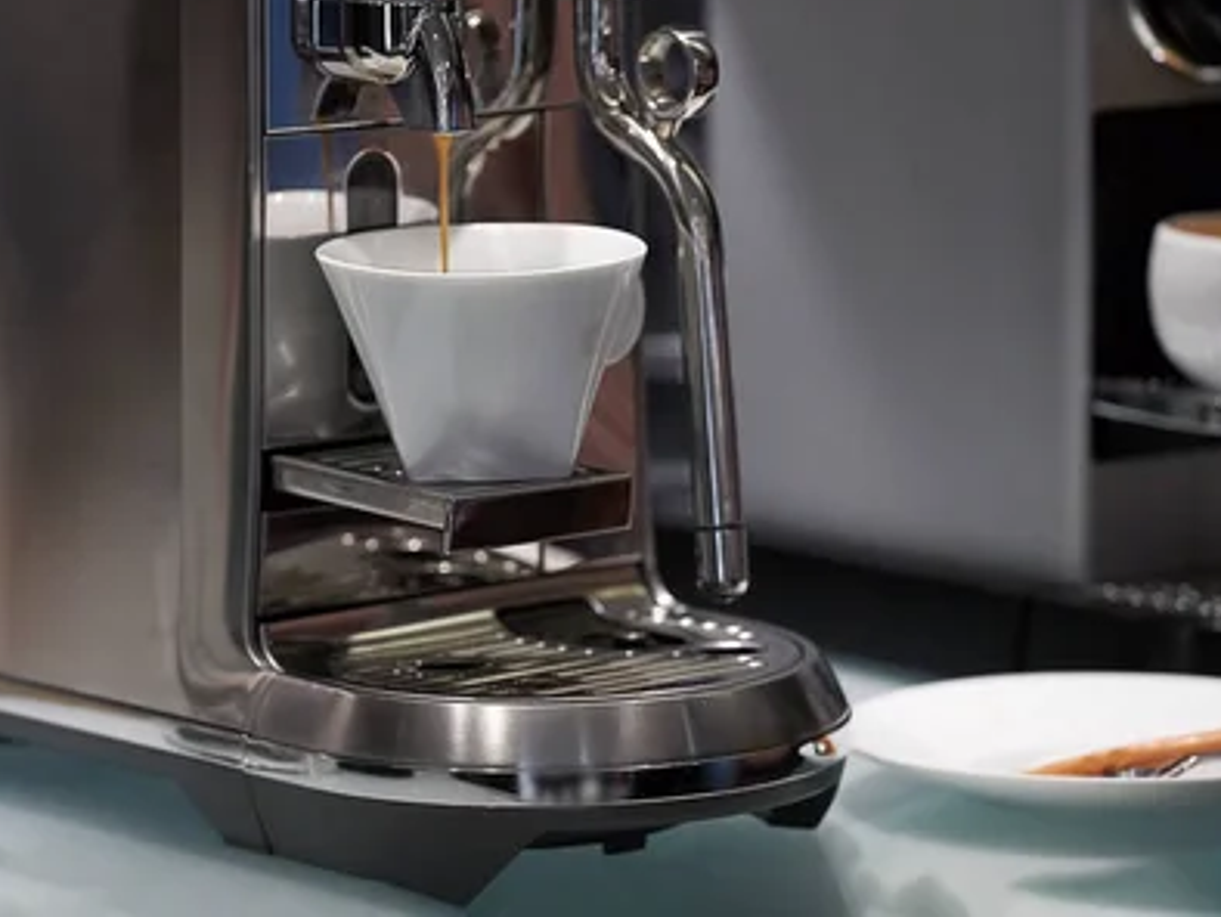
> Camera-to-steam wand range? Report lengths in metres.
About 1.56 metres.
